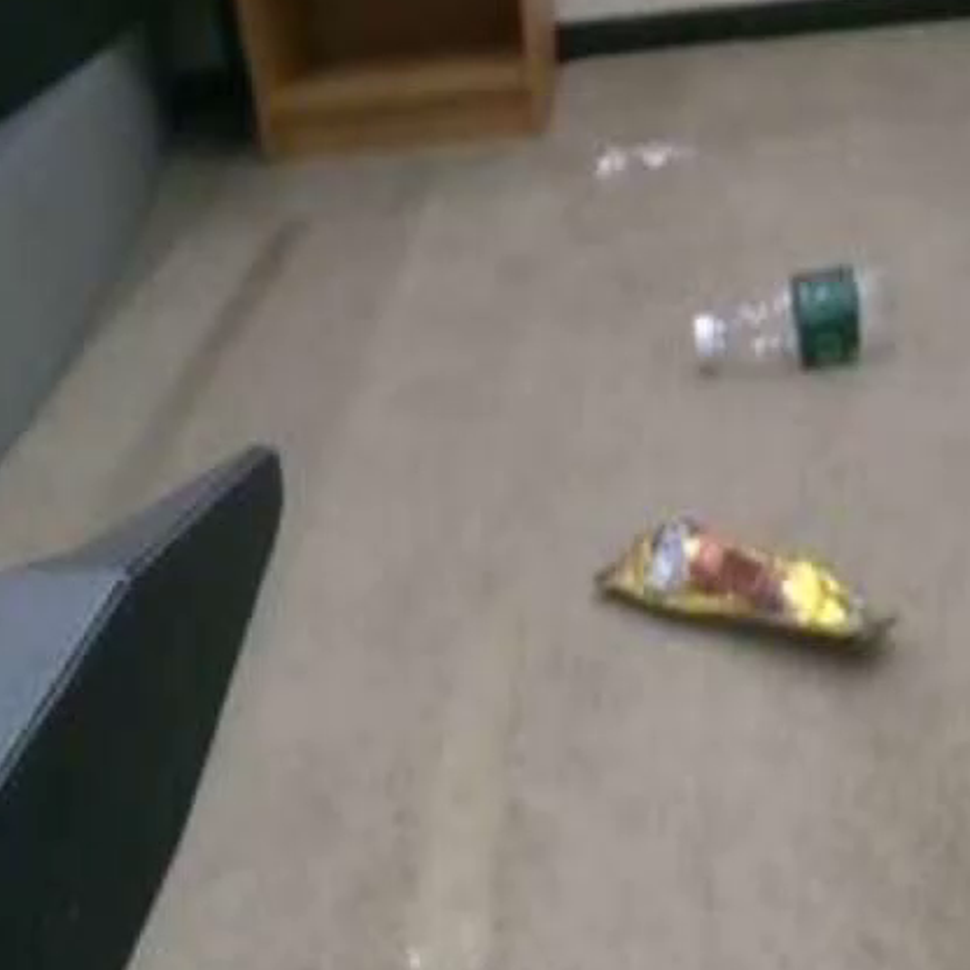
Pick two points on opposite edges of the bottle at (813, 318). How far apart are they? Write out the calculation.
Actual span ≈ 17.2 cm
Edges: (694, 336), (883, 309)
Span in the image = sqrt((883 - 694)^2 + (336 - 309)^2) = 191 px
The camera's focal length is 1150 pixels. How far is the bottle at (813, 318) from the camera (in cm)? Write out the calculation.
Depth = focal length * actual span / span in the image = 1150 * 17.2 / 191 = 103.6 cm
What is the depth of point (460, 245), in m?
1.32
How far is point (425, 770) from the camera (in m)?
0.69
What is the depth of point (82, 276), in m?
1.22
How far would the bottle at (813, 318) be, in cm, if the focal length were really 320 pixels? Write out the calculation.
Depth = focal length * actual span / span in the image = 320 * 17.2 / 191 = 28.8 cm
